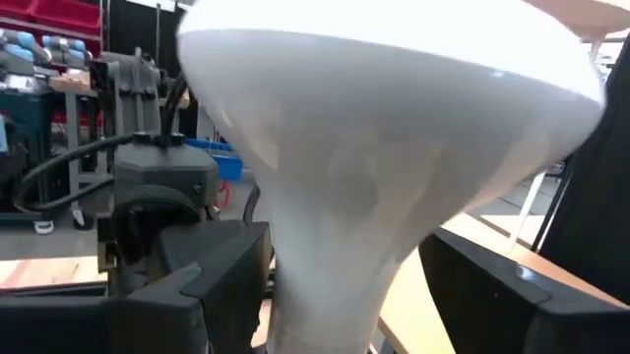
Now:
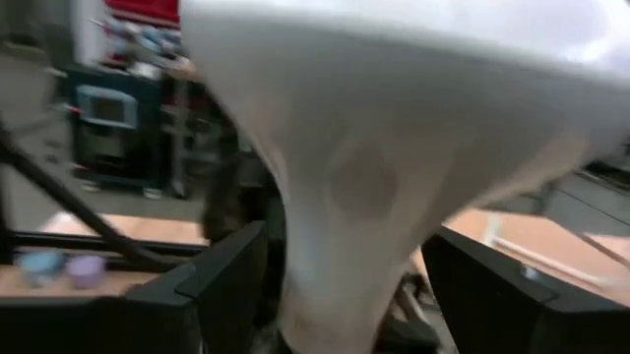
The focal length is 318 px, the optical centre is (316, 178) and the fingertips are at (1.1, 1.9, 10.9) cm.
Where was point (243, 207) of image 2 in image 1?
[138, 233]
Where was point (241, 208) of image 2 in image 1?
[140, 233]
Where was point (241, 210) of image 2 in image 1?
[140, 236]
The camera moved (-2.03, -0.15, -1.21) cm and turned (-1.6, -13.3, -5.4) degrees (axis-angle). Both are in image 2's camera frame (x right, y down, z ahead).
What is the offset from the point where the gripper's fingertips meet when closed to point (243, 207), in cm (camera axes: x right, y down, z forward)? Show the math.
In image 1: (138, 233)
Lens distortion: small, but there's too little parallax to triangulate reliably
Depth ≈ 31.5 cm
Right of the camera = (x - centre x) · depth / focal length = (243 - 316) · 31.5 / 318 = -7.2 cm
Down from the camera = (y - centre y) · depth / focal length = (207 - 178) · 31.5 / 318 = 2.9 cm
Offset = (right, down, depth) - fingertips = (-7.2, 2.9, 31.5) - (1.1, 1.9, 10.9) = (-8.3, 1.0, 20.6) cm
Would the fingertips close on that exact spot? no
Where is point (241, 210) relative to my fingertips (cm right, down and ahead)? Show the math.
In image 1: (140, 236)
Lens distortion: small, but there's too little parallax to triangulate reliably
Depth ≈ 31.9 cm
Right of the camera = (x - centre x) · depth / focal length = (241 - 316) · 31.9 / 318 = -7.5 cm
Down from the camera = (y - centre y) · depth / focal length = (210 - 178) · 31.9 / 318 = 3.2 cm
Offset = (right, down, depth) - fingertips = (-7.5, 3.2, 31.9) - (1.1, 1.9, 10.9) = (-8.6, 1.3, 21.0) cm
Would the fingertips close on that exact spot? no
